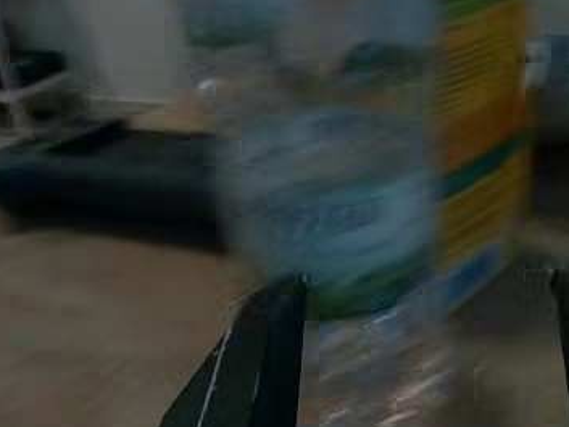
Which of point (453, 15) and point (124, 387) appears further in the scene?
point (124, 387)

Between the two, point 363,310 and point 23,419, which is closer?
point 363,310

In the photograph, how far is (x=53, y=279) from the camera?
32.5 cm

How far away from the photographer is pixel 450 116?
203 millimetres

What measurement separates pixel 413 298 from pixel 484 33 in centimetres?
8.6

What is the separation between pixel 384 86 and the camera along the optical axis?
0.158m

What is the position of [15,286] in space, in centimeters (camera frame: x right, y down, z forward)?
(-12.3, 3.3, 32.5)

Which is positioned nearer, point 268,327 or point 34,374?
point 268,327

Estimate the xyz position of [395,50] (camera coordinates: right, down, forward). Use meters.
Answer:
(0.027, -0.040, 0.157)

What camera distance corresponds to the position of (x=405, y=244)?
17.8 cm

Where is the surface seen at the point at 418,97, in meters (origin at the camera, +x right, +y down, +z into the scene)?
(0.034, -0.030, 0.164)

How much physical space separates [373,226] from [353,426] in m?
0.072

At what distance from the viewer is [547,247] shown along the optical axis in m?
0.275

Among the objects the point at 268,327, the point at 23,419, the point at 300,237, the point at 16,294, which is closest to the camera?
the point at 268,327

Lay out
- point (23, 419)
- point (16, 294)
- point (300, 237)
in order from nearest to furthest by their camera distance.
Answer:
point (300, 237), point (23, 419), point (16, 294)

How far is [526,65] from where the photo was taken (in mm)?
228

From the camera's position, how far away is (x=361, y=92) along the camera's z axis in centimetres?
15.8

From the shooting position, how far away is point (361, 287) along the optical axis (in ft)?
0.587

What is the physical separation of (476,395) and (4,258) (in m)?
0.247

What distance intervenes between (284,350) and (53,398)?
184 millimetres

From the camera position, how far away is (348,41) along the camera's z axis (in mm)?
153

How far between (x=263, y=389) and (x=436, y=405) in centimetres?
14.5
